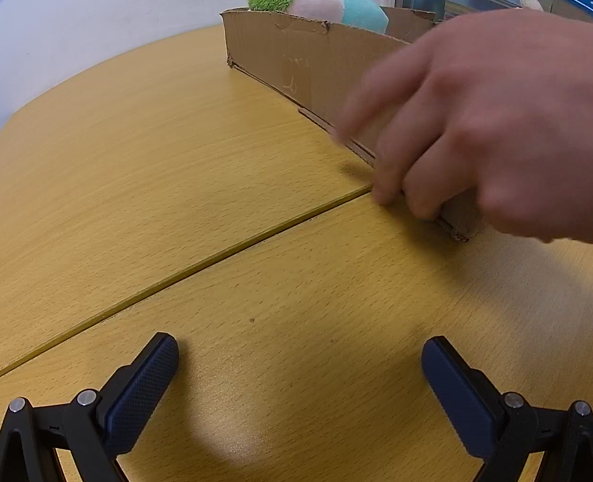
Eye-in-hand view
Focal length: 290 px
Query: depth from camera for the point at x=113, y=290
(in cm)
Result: Somewhere near 12.4cm.
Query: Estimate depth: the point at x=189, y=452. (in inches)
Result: Its depth is about 3.3in.
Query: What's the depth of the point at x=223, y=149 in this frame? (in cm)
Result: Maybe 19.2cm.
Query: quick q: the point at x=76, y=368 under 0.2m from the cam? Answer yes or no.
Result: Yes
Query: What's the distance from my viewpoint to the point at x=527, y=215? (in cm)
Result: The depth is 6.9cm.
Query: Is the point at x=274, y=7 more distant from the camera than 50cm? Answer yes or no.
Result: No
